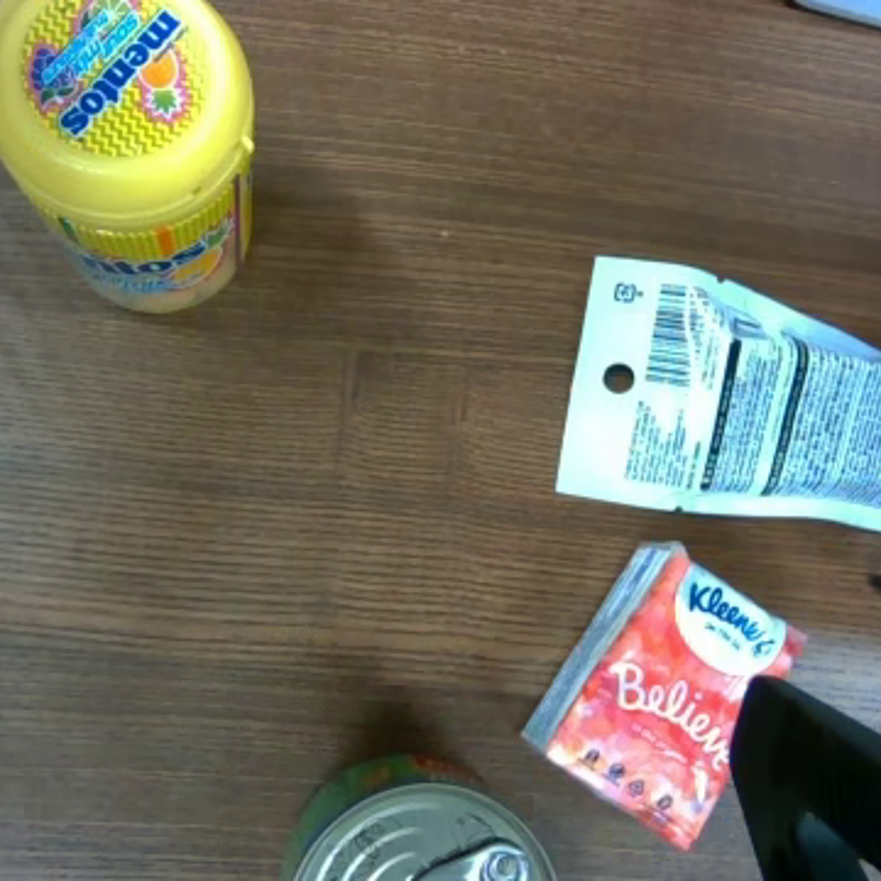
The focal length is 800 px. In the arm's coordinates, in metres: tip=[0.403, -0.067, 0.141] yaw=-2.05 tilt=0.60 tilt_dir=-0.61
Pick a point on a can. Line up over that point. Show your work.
Can: pixel (118, 74)
Going straight down, the gripper lands at: (288, 620)
Error right in the picture: about -0.040 m
Error up in the picture: about 0.117 m
Picture right, in the arm's axes = (cos(yaw), sin(yaw)) = (cos(-2.05), sin(-2.05)) = (-0.461, -0.887)
Picture up, in the arm's axes = (-sin(yaw), cos(yaw)) = (0.887, -0.461)
Move = error right * picture right + error up * picture up = -0.040 * (-0.461, -0.887) + 0.117 * (0.887, -0.461) = (0.122, -0.018) m
Target = tip + move = (0.403, -0.067) + (0.122, -0.018) = (0.525, -0.085) m
Distance to move = sqrt(0.122^2 + (-0.018)^2) = 0.123 m
Already lined up (within 0.02 m)? 0.123 >= 0.02, so no
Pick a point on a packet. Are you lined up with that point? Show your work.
Packet: pixel (639, 708)
Going straight down, the gripper lands at: (288, 620)
Error right in the picture: about 0.098 m
Error up in the picture: about -0.021 m
Picture right, in the arm's axes = (cos(yaw), sin(yaw)) = (cos(-2.05), sin(-2.05)) = (-0.461, -0.887)
Picture up, in the arm's axes = (-sin(yaw), cos(yaw)) = (0.887, -0.461)
Move = error right * picture right + error up * picture up = 0.098 * (-0.461, -0.887) + (-0.021) * (0.887, -0.461) = (-0.064, -0.077) m
Target = tip + move = (0.403, -0.067) + (-0.064, -0.077) = (0.339, -0.144) m
Distance to move = sqrt((-0.064)^2 + (-0.077)^2) = 0.100 m
Lined up (within 0.02 m)? 0.100 >= 0.02, so no
